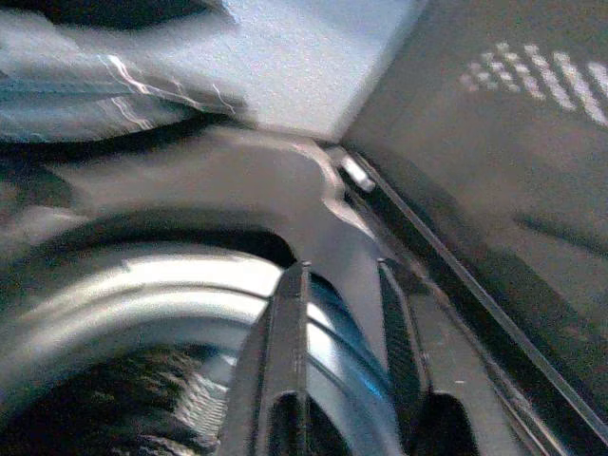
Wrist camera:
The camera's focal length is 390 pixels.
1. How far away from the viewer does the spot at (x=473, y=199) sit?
0.279 m.
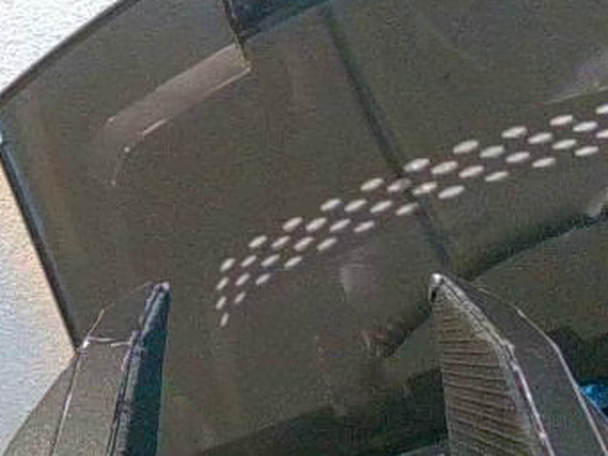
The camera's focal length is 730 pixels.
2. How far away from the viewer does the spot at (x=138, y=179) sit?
0.381 m.
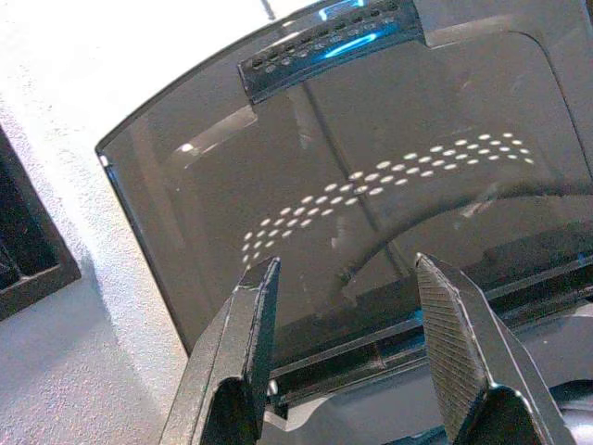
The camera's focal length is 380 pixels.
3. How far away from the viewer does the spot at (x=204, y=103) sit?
0.322 m.
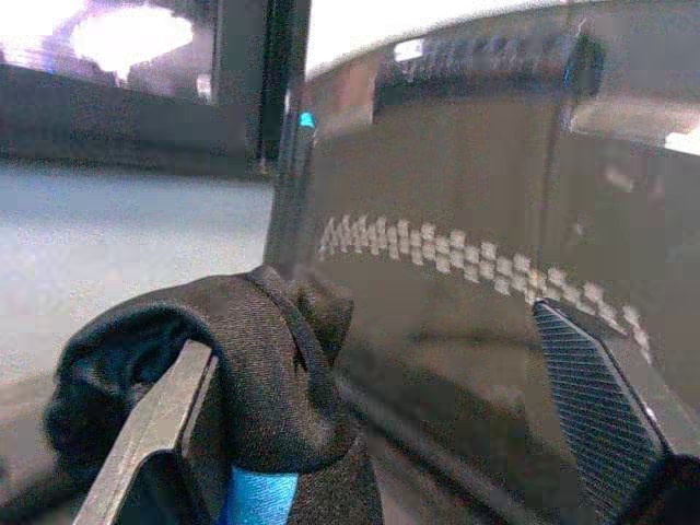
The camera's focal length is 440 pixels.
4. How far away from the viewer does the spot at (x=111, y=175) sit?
0.496 m.
